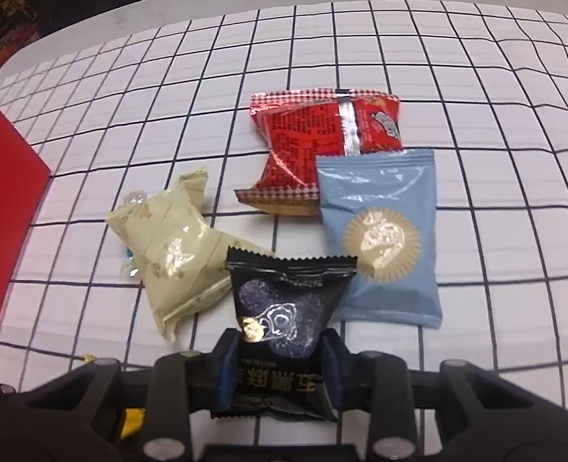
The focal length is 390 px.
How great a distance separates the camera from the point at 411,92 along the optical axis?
0.874 ft

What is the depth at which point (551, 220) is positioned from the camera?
19.6 centimetres

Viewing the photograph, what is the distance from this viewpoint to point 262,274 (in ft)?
0.49

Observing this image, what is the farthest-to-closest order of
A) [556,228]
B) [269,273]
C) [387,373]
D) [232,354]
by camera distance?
[556,228] → [269,273] → [232,354] → [387,373]

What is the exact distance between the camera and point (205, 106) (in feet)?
0.95

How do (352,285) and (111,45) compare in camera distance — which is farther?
(111,45)

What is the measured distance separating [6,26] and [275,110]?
280.6cm

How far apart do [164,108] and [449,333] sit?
26.5cm

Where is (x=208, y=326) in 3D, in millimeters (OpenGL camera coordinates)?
(-39, -49, -196)

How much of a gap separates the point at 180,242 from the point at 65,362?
0.358ft

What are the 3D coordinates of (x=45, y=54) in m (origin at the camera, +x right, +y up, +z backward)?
(-0.332, 0.251, -0.430)

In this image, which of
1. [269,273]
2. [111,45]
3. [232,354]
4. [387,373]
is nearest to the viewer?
[387,373]

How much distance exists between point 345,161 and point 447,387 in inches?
5.21

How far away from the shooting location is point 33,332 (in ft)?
0.68

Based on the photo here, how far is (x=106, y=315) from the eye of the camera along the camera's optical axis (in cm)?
20.8

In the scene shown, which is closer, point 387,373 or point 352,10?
point 387,373

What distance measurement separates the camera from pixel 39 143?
0.31m

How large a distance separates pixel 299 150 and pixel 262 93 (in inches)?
3.19

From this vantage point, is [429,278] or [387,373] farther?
[429,278]

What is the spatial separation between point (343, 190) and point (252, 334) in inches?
3.36

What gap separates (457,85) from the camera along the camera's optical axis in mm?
265

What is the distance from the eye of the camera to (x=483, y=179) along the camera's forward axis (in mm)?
218

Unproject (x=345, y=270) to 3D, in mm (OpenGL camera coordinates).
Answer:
(24, -15, -151)
